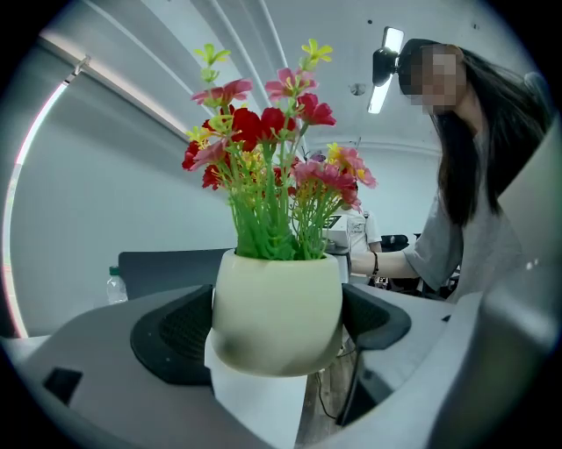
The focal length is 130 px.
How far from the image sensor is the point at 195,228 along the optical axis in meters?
0.882

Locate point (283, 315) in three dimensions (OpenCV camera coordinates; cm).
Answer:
(0.1, 5.0, 6.4)

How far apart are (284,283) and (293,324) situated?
2.6 cm

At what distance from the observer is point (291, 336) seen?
0.062 meters

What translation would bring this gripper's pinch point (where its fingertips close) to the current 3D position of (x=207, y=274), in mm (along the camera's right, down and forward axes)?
(-423, 236, 549)

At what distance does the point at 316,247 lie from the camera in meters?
0.094

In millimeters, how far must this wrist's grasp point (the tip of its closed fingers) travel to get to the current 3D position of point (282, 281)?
49

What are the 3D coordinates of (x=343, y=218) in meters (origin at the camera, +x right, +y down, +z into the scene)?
(0.110, -0.008, 0.223)

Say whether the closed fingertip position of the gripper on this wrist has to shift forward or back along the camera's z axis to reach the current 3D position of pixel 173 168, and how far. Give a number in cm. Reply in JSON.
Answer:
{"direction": "forward", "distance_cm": 56.1}

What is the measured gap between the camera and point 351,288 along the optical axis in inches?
3.25

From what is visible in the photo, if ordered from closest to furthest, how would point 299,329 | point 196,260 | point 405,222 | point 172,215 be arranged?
point 299,329 → point 196,260 → point 172,215 → point 405,222

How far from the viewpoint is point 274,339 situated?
61mm

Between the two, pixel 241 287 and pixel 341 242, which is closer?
pixel 241 287

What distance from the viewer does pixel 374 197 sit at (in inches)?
74.43

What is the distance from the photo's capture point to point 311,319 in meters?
0.065

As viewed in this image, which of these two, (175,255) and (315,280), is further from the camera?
(175,255)

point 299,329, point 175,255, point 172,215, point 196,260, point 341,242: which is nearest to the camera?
point 299,329

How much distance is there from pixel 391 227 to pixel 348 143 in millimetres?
1594

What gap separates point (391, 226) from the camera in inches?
69.26

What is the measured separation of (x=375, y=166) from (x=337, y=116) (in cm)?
106.5

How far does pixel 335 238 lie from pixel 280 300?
0.514 feet

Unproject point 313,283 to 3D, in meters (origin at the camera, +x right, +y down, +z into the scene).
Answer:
(0.018, 0.034, 0.070)

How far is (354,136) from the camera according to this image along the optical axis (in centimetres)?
189.8

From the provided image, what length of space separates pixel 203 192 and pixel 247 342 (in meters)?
1.110

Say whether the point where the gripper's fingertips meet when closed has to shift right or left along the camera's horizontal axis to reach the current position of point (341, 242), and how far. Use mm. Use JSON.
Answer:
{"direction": "right", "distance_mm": 83}

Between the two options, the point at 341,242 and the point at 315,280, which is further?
the point at 341,242

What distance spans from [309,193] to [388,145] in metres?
2.928
